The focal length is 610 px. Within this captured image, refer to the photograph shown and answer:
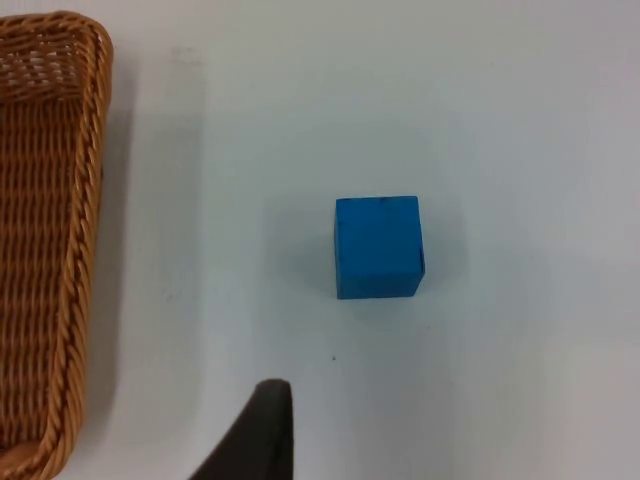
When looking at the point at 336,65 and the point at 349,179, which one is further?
the point at 336,65

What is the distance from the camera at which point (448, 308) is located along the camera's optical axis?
0.392 metres

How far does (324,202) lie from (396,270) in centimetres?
9.7

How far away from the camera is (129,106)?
453 millimetres

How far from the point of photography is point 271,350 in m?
0.381

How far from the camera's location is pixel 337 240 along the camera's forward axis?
0.359m

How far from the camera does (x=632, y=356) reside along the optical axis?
0.379m

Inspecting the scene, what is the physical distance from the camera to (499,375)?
37.5 cm

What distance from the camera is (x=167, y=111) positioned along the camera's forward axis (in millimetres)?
451

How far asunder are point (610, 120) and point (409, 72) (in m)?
0.150

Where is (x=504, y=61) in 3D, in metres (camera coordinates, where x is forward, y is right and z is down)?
(0.468, 0.141, -0.149)

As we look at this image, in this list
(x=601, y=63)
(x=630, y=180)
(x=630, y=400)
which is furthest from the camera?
(x=601, y=63)

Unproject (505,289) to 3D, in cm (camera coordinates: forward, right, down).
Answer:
(39.7, 12.1, 2.1)

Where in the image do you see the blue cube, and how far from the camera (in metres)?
(378,246), 0.352 metres

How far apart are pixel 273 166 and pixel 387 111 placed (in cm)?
9.5

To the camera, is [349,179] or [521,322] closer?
[521,322]

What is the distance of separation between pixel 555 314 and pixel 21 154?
37.1 centimetres

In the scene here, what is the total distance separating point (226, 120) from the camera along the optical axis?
0.448m
